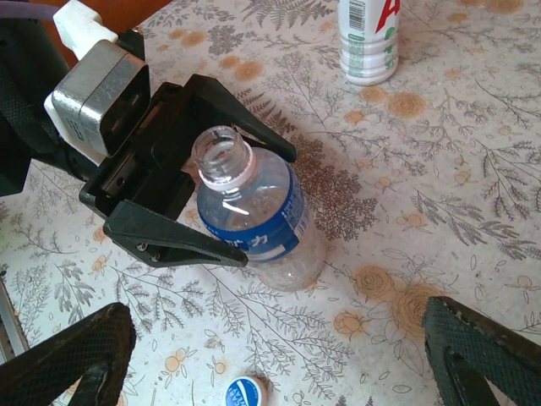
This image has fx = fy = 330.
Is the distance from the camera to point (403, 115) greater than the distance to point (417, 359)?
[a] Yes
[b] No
a
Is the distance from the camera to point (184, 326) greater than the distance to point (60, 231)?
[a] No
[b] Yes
a
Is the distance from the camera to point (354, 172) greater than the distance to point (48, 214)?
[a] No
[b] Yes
a
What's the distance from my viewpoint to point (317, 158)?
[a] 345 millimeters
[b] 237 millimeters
a
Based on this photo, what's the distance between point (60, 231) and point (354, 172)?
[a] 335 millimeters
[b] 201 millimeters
a
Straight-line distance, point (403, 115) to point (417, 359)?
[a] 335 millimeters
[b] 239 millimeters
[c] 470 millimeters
b
